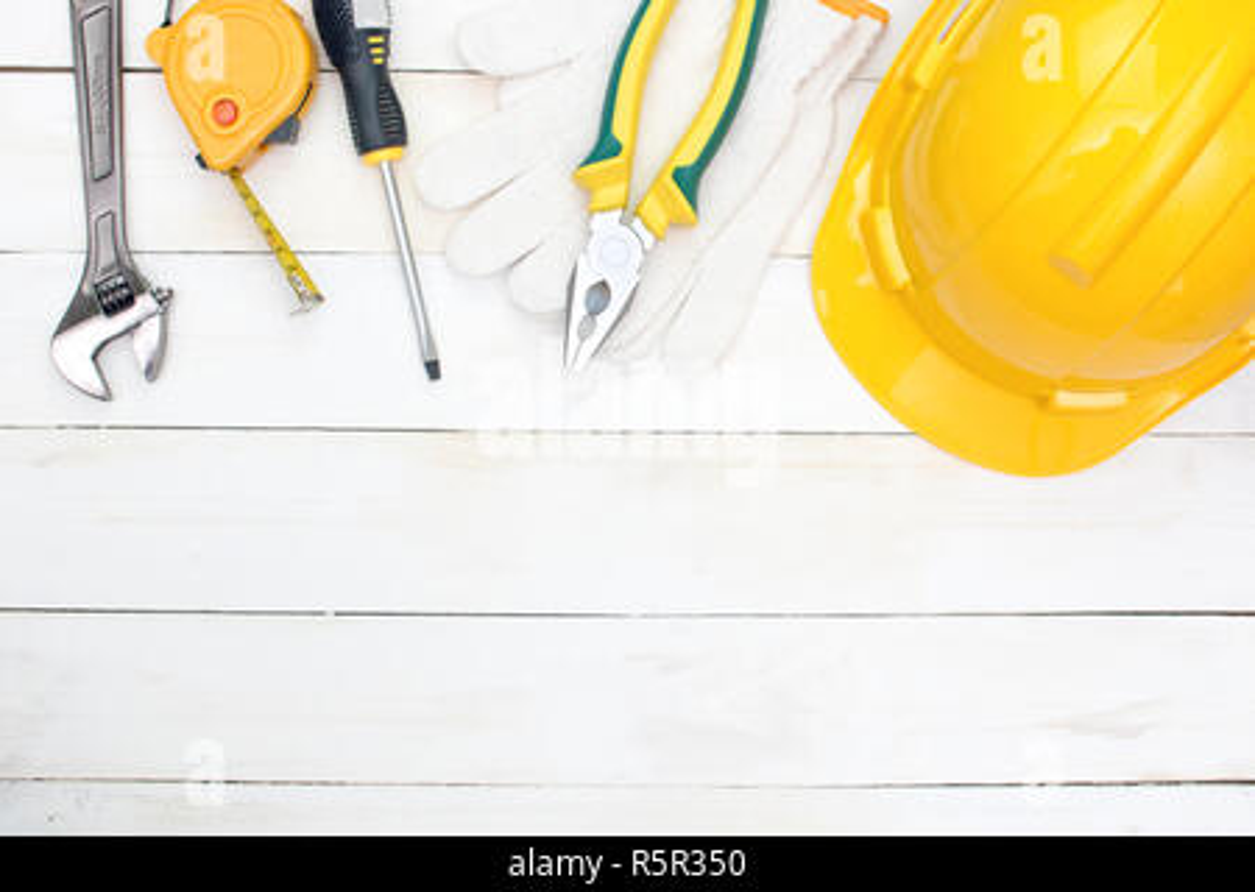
Tell me the distance from the viewpoint to the wrench jaw seen at (110, 330).
Approximately 63.5 cm.

Planning a pinch grasp: is the wrench jaw seen at (110, 330) narrower than the 8 cm finger gap? Write 1 for yes and 0 for no.
1

Judging by the image, how wide do you think the pliers jaw seen at (603, 285) is?
2.6 cm wide.

how long is the screwdriver metal shaft seen at (411, 274)
Roughly 9.6 cm at its longest.

Depth estimate for the screwdriver metal shaft seen at (411, 274), please.
Its depth is about 63.0 cm.

Please work out how wide the screwdriver metal shaft seen at (411, 274) is.
Approximately 0.5 cm.

So how far is the wrench jaw seen at (110, 330) from the yellow tape measure seen at (280, 246)?
Estimated: 8.3 cm.

Actual length of the pliers jaw seen at (603, 285), please.
It's about 6.7 cm long.

